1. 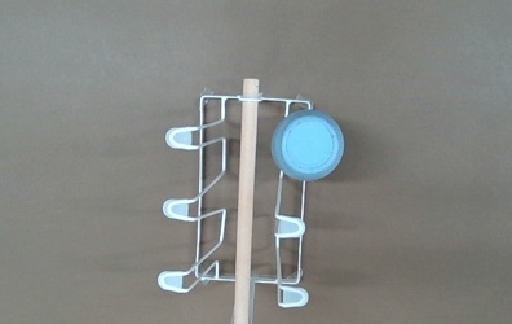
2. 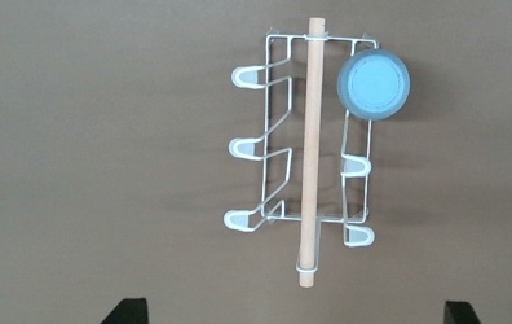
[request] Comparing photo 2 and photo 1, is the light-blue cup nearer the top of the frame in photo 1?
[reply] no
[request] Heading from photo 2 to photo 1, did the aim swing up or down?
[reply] up
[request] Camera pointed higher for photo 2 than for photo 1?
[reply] no
